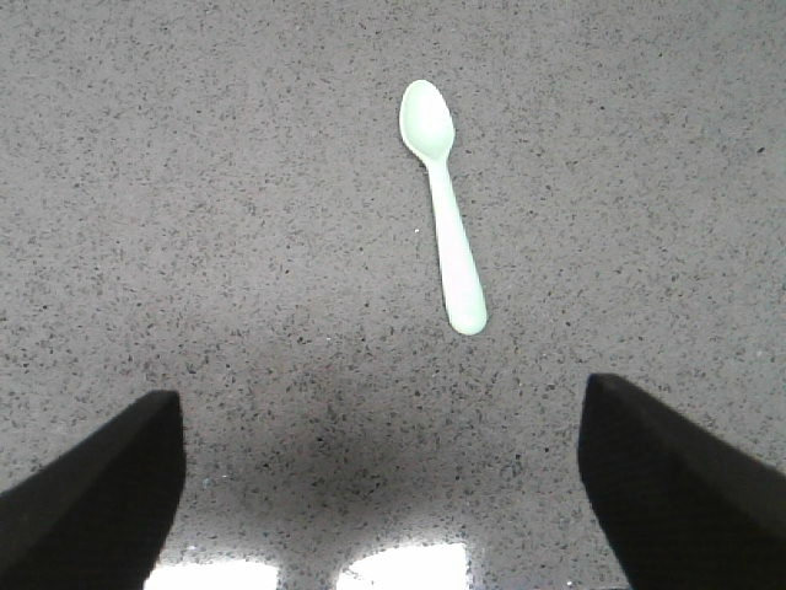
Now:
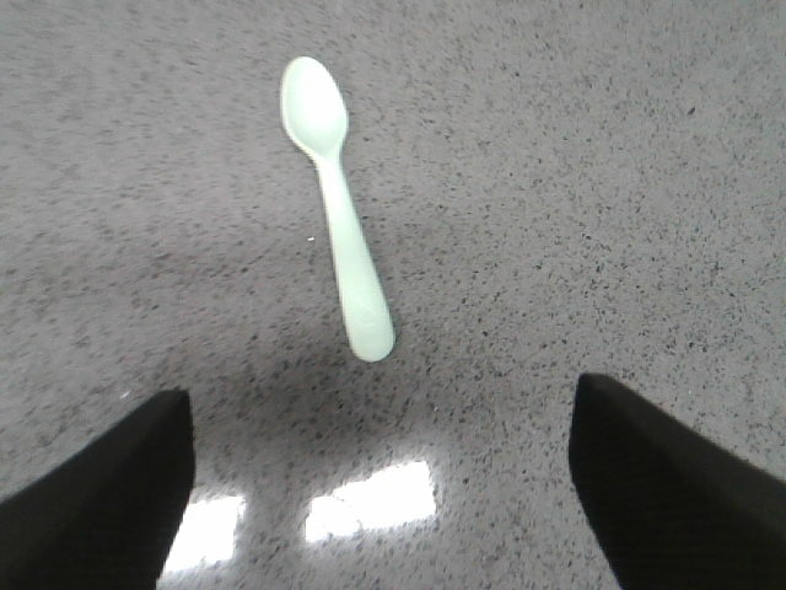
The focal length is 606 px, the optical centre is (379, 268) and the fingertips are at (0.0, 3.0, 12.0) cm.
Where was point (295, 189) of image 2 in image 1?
[406, 188]
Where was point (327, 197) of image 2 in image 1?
[434, 194]
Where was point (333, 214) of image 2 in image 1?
[439, 209]
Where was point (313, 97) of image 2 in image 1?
[427, 112]
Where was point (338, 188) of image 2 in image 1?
[444, 188]
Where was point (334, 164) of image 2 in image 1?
[442, 167]
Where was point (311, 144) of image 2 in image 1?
[423, 150]
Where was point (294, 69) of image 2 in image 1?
[411, 89]
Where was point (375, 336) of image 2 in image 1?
[471, 314]
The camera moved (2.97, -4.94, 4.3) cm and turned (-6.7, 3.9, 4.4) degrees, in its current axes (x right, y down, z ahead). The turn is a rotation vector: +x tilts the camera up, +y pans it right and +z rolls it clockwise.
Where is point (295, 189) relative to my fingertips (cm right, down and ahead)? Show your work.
Same point in image 1: (406, 188)
Lens distortion: small
Without the rotation = (406, 188) rotated by (6.7, -3.9, -4.4) degrees = (356, 114)
Disparity in y = 114 - 189 = -75 px
Pixels from centre = 114 - 268 = -154 px
Depth = (focal length * move down - pixels from centre * move ahead) / disparity = (606 * (-4.94) - (-154) * 4.3) / (-75) = (-2993.64 - (-662.2)) / (-75) = -2331.44 / (-75) = 31.1 cm
Right of the camera = (x - centre x) * depth / focal length = (295 - 379) * 31.1 / 606 = -4.3 cm
Down from the camera = (y - centre y) * depth / focal length = (189 - 268) * 31.1 / 606 = -4.1 cm
From the fingertips = (right, down, depth) - fingertips = (-4.3, -4.1, 31.1) - (0.0, 3.0, 12.0) = (-4.3, -7.1, 19.1) cm
Between the fingers? no
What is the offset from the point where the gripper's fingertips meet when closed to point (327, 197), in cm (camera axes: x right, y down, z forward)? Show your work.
Same point in image 1: (434, 194)
Lens distortion: small
Without the rotation = (434, 194) rotated by (6.7, -3.9, -4.4) degrees = (385, 119)
Disparity in y = 119 - 197 = -78 px
Pixels from centre = 119 - 268 = -149 px
Depth = (focal length * move down - pixels from centre * move ahead) / disparity = (606 * (-4.94) - (-149) * 4.3) / (-78) = (-2993.64 - (-640.7)) / (-78) = -2352.94 / (-78) = 30.2 cm
Right of the camera = (x - centre x) * depth / focal length = (327 - 379) * 30.2 / 606 = -2.6 cm
Down from the camera = (y - centre y) * depth / focal length = (197 - 268) * 30.2 / 606 = -3.5 cm
From the fingertips = (right, down, depth) - fingertips = (-2.6, -3.5, 30.2) - (0.0, 3.0, 12.0) = (-2.6, -6.5, 18.2) cm
Between the fingers? no
